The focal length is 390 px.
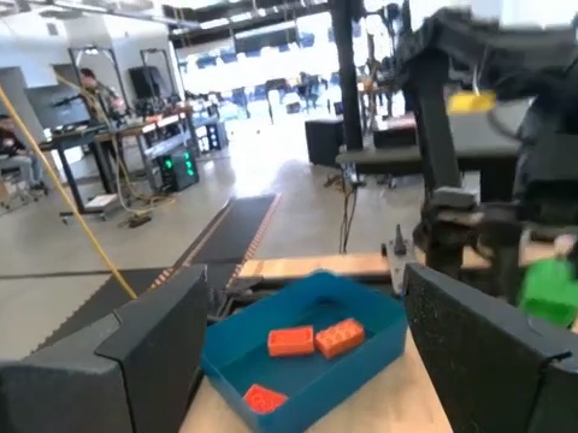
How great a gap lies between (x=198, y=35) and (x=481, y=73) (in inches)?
217.96

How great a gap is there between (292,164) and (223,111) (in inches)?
52.60

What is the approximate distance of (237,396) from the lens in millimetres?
424

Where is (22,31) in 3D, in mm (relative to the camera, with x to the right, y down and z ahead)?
(-3324, -2305, 4658)

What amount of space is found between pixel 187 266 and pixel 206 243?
359 mm

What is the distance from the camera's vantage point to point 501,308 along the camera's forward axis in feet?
0.258

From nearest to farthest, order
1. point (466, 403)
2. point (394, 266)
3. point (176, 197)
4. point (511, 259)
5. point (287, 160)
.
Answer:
point (466, 403) → point (511, 259) → point (394, 266) → point (176, 197) → point (287, 160)

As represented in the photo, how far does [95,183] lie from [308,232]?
10.488 ft

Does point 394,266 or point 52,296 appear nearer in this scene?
point 394,266

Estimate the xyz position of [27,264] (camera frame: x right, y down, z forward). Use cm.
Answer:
(-228.9, 41.5, 325.9)

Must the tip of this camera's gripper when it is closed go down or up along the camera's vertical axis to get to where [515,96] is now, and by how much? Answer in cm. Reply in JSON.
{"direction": "up", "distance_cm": 13.0}

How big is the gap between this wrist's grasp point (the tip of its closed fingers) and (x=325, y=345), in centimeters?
46.6

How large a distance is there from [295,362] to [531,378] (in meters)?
0.520

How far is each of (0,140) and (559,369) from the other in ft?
19.492

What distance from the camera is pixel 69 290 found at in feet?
8.899

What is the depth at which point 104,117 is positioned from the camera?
4164 millimetres

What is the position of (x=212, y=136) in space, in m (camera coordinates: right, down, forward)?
(-1.103, -1.148, 5.559)

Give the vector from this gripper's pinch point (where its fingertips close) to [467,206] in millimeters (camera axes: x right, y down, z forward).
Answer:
(153, -29, 241)

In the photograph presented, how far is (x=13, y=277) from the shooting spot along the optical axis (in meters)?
3.039

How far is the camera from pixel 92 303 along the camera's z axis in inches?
98.55

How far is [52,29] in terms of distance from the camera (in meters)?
4.830

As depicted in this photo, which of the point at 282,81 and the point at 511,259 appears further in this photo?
the point at 282,81

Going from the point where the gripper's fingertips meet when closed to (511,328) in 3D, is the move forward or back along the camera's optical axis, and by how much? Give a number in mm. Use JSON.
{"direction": "back", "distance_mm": 40}

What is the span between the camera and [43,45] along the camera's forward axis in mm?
4830

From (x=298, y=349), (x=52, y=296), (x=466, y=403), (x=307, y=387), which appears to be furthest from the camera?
(x=52, y=296)

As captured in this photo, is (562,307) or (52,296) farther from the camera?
(52,296)

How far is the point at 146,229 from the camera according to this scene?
11.998 ft
